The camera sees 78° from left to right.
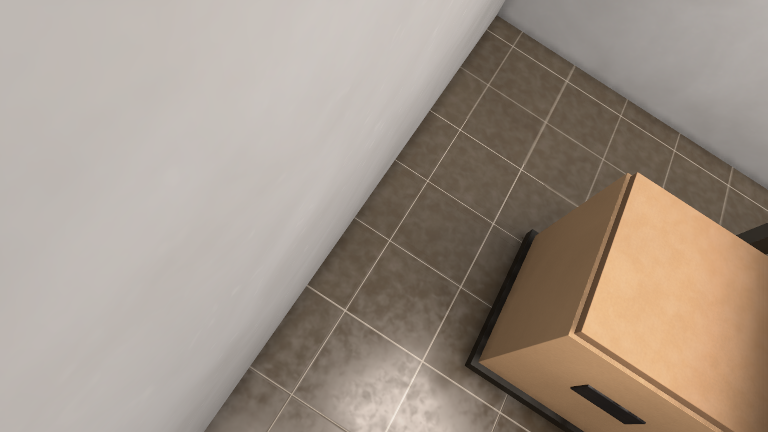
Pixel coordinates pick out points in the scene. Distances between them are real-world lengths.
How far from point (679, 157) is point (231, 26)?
248.4 centimetres

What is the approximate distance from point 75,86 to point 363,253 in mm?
1506

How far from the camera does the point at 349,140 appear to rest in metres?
0.678

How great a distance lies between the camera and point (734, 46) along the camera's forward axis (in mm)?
1895

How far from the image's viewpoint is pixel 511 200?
1.894 meters

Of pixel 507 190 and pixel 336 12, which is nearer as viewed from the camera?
pixel 336 12

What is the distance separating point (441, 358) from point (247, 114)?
1409mm

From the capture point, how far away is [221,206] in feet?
1.157

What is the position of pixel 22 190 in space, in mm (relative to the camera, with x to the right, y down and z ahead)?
(-122, -9, 162)

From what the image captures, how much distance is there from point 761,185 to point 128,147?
283.7 centimetres

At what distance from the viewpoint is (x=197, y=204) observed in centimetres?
30.9

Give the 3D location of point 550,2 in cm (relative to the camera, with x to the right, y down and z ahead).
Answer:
(74.4, -95.3, 213.2)

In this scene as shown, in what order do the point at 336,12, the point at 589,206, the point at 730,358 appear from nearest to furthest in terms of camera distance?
the point at 336,12 < the point at 730,358 < the point at 589,206

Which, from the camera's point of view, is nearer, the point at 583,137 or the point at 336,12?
the point at 336,12

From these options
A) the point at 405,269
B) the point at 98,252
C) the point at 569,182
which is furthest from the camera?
the point at 569,182

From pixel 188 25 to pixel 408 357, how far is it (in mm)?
1466

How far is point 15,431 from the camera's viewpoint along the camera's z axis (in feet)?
0.869

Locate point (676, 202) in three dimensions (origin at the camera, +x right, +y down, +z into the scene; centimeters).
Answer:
(80.3, -3.7, 131.0)

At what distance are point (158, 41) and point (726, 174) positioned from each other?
269.4 centimetres

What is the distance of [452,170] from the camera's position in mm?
1882

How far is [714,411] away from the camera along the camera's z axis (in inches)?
42.59

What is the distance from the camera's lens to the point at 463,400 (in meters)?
1.534

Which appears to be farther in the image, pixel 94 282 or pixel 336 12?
pixel 336 12
